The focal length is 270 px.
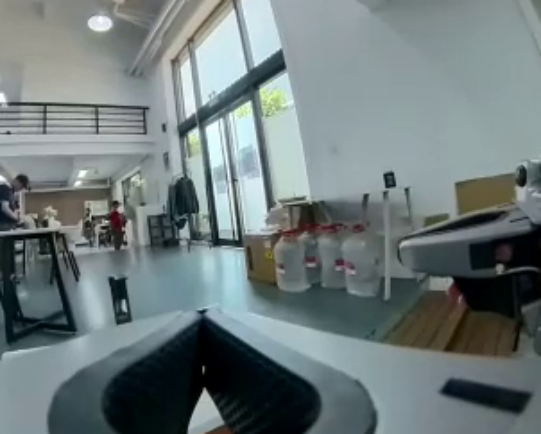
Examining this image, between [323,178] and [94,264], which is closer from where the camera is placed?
[323,178]

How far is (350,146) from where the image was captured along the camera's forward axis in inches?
103.82

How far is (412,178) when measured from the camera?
2.291 m

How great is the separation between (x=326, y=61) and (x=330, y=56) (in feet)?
0.222

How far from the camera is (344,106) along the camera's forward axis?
2.578m

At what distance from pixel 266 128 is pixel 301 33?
1.444 metres

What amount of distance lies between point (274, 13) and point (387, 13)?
4.824 feet

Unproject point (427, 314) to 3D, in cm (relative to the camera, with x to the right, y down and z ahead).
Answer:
(105.0, 65.3, 176.5)

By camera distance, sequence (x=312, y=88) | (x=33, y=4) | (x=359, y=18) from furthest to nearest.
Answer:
(x=33, y=4) > (x=312, y=88) > (x=359, y=18)

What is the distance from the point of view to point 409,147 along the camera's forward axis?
2.253 meters

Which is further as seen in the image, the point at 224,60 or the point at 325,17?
the point at 224,60

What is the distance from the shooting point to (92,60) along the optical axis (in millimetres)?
4970

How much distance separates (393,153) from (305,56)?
1413 mm

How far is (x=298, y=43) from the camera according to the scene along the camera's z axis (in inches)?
108.05

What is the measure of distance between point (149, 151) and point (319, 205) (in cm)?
470.3

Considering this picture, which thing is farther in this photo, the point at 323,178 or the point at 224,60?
the point at 224,60

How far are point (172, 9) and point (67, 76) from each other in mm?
3192

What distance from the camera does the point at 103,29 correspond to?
3999 millimetres

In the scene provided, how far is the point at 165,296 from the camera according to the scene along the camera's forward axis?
7.958 ft

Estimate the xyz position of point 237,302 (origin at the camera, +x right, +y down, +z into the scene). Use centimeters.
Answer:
(-25.6, 71.3, 225.4)

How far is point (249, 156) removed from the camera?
4152mm

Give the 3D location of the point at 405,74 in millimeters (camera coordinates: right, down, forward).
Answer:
(1209, -1145, 2109)

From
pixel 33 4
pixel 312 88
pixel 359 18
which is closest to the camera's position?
pixel 359 18
